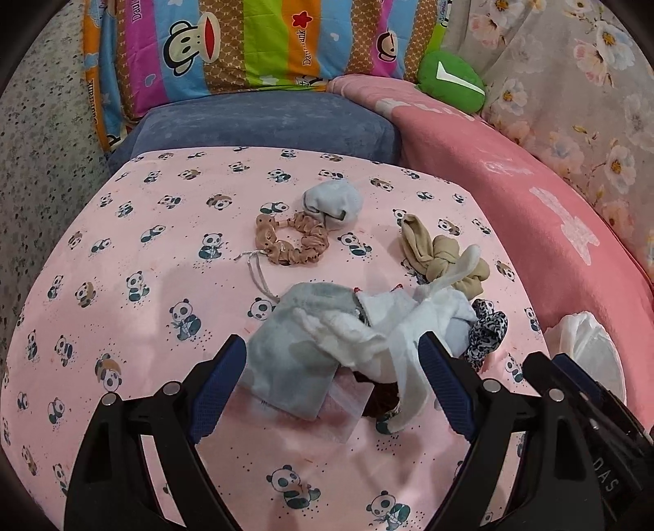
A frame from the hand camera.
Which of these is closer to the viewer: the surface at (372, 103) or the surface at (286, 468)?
the surface at (286, 468)
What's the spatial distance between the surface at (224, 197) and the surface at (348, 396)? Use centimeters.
26 cm
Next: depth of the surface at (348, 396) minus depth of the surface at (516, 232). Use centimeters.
-26 cm
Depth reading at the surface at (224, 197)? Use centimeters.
28 cm
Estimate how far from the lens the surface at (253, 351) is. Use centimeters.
16 cm
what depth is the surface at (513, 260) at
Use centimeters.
41 cm
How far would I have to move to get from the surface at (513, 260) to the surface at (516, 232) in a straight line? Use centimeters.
6 cm
